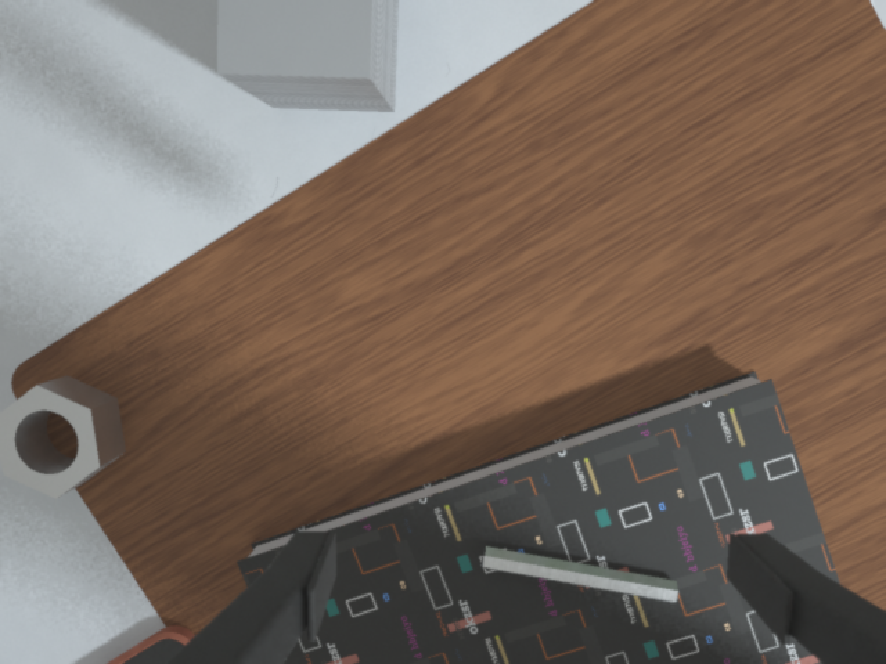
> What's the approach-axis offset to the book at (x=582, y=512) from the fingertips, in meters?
Looks like 0.115 m.
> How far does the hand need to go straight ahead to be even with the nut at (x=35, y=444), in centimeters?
13.6 cm along the approach axis.
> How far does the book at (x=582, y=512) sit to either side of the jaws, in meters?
Maybe 0.032 m right.
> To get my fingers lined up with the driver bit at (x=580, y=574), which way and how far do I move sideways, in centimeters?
For the driver bit at (x=580, y=574): 3.1 cm right.
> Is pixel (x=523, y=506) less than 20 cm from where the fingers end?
Yes
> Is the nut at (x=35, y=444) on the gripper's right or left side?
For the nut at (x=35, y=444), it's left.
